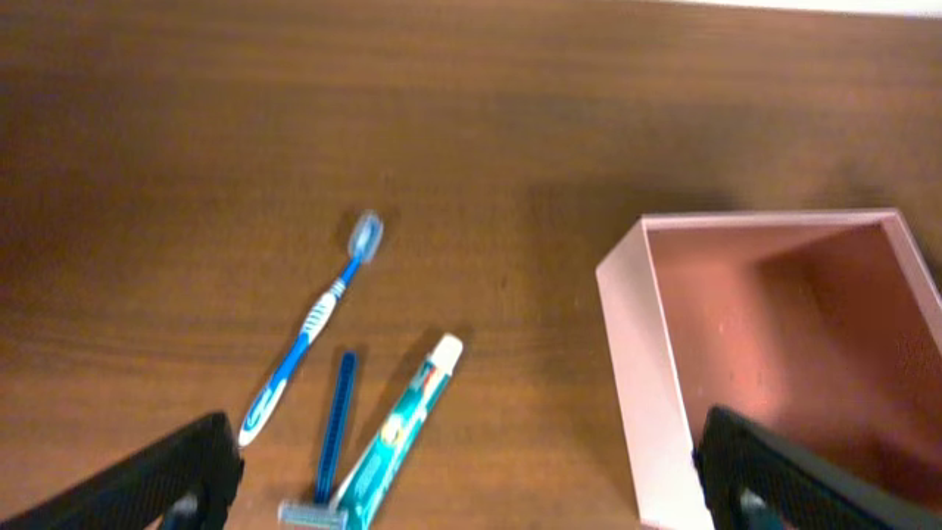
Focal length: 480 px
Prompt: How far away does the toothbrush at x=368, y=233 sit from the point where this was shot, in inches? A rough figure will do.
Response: 15 inches

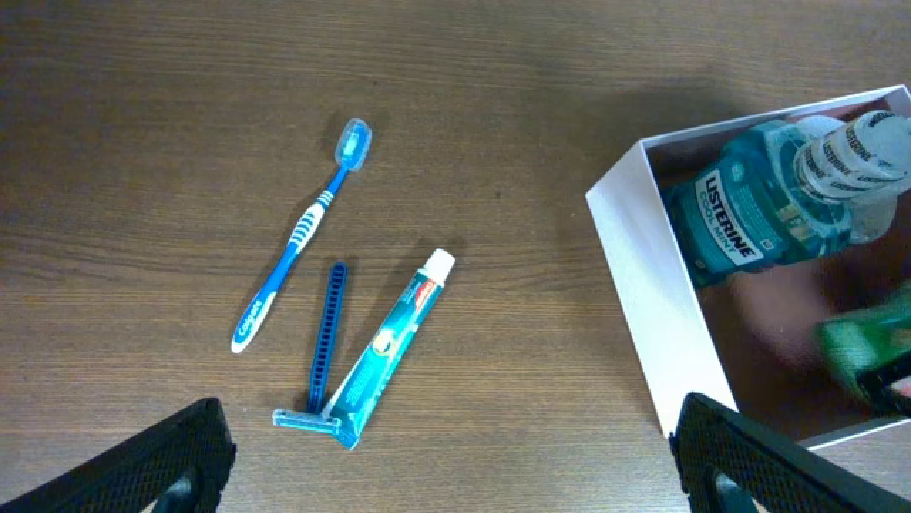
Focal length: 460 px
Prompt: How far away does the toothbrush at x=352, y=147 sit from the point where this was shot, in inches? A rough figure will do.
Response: 13 inches

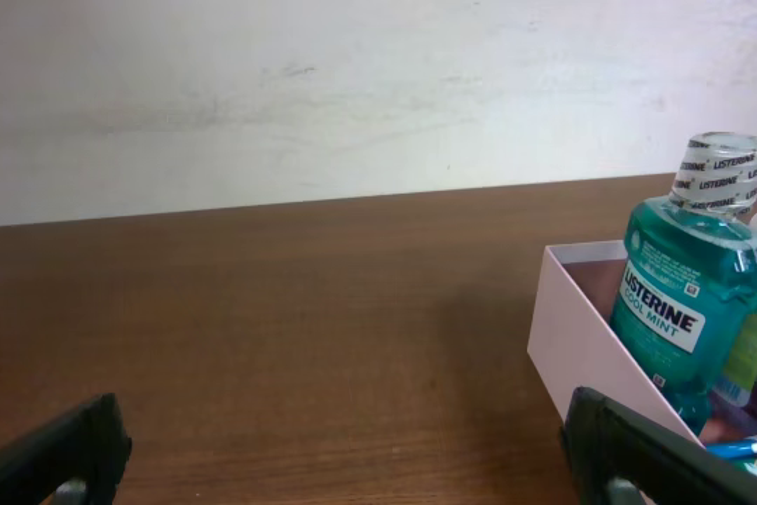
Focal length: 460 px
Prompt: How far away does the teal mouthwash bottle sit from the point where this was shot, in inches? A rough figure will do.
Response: 9 inches

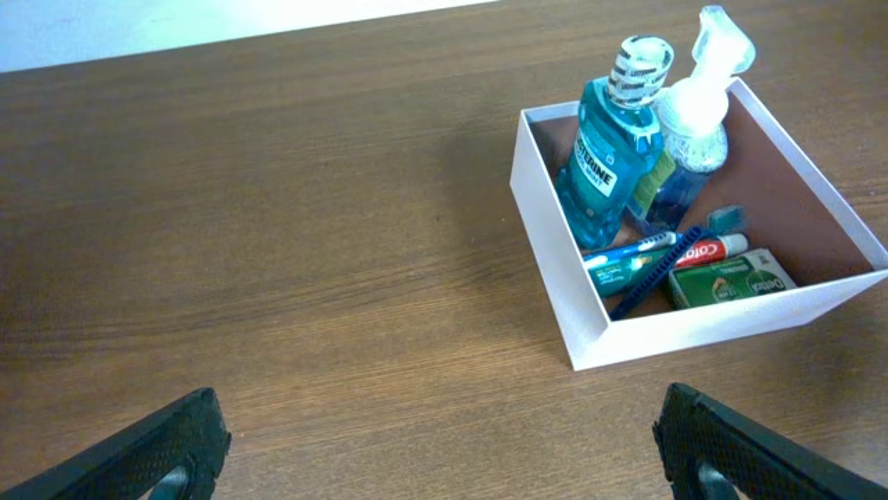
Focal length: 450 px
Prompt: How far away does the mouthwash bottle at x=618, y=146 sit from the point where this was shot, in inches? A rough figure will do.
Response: 12 inches

